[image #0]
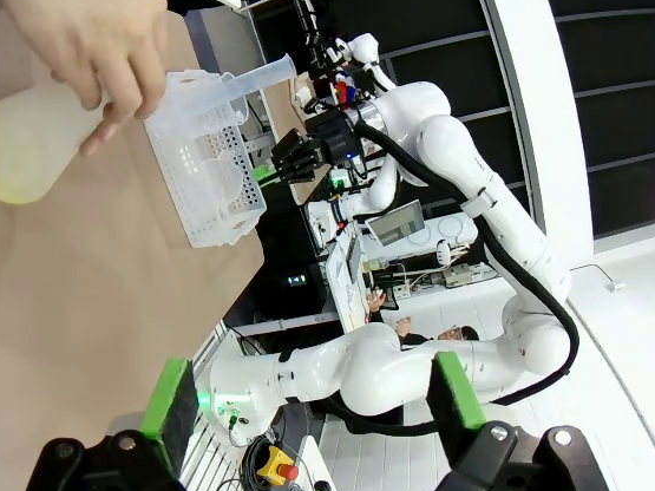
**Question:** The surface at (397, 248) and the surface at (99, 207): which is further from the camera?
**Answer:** The surface at (397, 248)

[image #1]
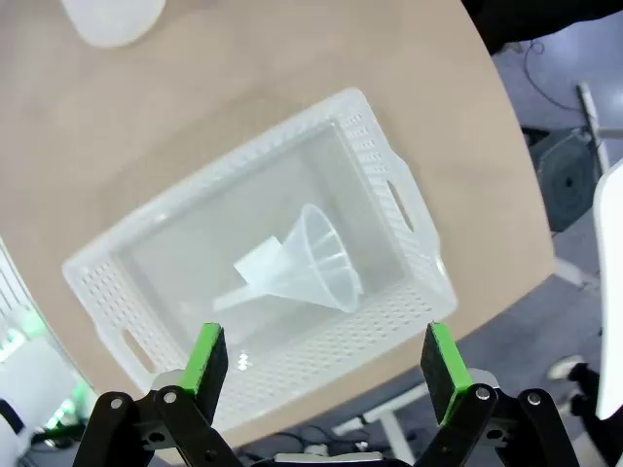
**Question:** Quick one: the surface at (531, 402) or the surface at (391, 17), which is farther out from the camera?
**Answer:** The surface at (391, 17)

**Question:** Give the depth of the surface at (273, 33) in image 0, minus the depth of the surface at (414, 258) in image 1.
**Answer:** 160.2in

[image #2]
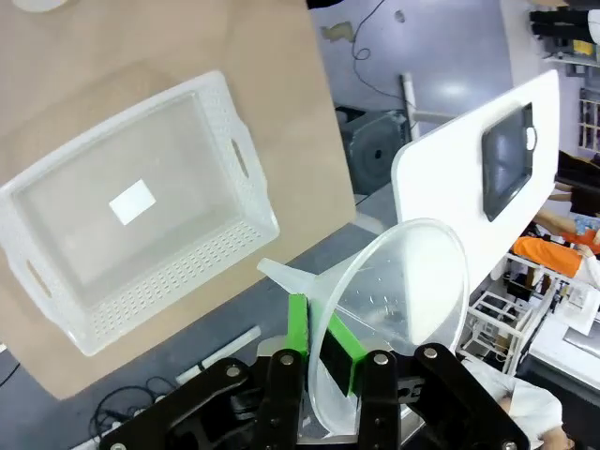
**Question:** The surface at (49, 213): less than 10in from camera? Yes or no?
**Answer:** No

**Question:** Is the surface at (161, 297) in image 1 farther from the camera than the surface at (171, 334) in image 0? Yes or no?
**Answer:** No

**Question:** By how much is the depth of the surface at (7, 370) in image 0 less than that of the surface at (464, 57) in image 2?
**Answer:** 68.8in

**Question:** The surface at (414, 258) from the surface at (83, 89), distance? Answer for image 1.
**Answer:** 15.2in

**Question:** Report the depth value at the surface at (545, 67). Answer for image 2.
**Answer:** 117.9in

